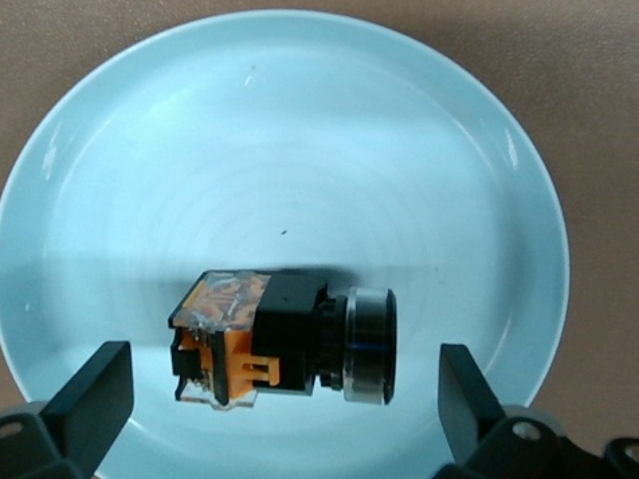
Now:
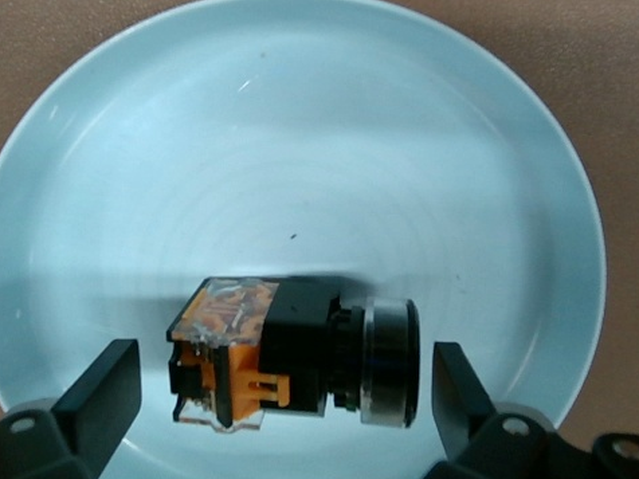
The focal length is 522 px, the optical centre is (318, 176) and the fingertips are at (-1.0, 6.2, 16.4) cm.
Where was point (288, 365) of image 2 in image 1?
[278, 348]
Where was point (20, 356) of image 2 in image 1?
[35, 345]
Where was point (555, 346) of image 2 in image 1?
[526, 333]
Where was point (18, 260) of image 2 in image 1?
[33, 257]
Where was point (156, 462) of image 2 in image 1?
[159, 440]
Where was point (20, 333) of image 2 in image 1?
[34, 324]
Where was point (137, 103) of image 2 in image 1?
[140, 113]
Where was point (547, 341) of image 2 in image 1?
[518, 328]
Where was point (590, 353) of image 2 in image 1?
[556, 339]
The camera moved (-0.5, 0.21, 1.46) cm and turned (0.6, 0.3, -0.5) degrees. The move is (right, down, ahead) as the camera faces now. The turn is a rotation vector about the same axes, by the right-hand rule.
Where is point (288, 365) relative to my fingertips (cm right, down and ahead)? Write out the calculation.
Same point in image 1: (278, 348)
Lens distortion: small
Without the rotation = (278, 348) rotated by (-0.6, -0.3, 0.5) degrees = (274, 354)
Parallax in x = 274 − 288 = -14 px
Pixels from centre = 274 − 318 = -44 px
Depth = (focal length × move right − pixels from centre × move ahead) / parallax = (522 × (-0.5) − (-44) × 1.46) / (-14) = (-261 − (-64.24)) / (-14) = -196.76 / (-14) = 14.1 cm
Right of the camera = (x − centre x) × depth / focal length = (288 − 318) × 14.1 / 522 = -0.8 cm
Down from the camera = (y − centre y) × depth / focal length = (365 − 176) × 14.1 / 522 = 5.1 cm
Offset = (right, down, depth) − fingertips = (-0.8, 5.1, 14.1) − (-1.0, 6.2, 16.4) = (0.2, -1.1, -2.3) cm
Between the fingers? maybe
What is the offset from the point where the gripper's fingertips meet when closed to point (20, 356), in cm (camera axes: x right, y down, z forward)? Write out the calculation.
Same point in image 1: (35, 345)
Lens distortion: small
Without the rotation = (35, 345) rotated by (-0.6, -0.3, 0.5) degrees = (29, 349)
Parallax in x = 29 − 20 = 9 px, too small to triangulate
Estimated depth ≈ 16.0 cm
Right of the camera = (x − centre x) × depth / focal length = (20 − 318) × 16.0 / 522 = -9.1 cm
Down from the camera = (y − centre y) × depth / focal length = (356 − 176) × 16.0 / 522 = 5.5 cm
Offset = (right, down, depth) − fingertips = (-9.1, 5.5, 16.0) − (-1.0, 6.2, 16.4) = (-8.1, -0.7, -0.4) cm
Between the fingers? no
